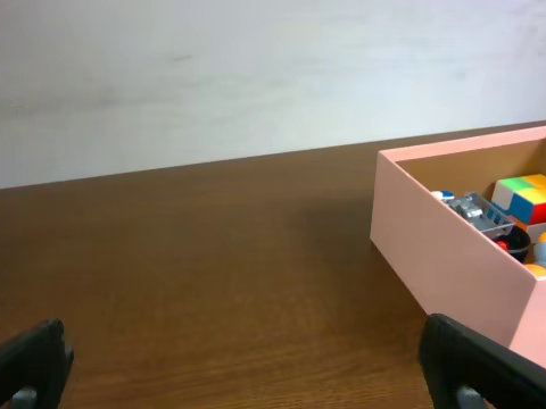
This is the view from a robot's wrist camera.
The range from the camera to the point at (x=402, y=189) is 33 centimetres.
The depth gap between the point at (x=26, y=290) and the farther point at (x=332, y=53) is 21 centimetres.
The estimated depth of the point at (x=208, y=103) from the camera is 58 centimetres.
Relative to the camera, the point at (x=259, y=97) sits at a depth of 59 centimetres.
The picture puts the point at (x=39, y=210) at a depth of 51 centimetres.
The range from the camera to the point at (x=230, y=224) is 45 centimetres.
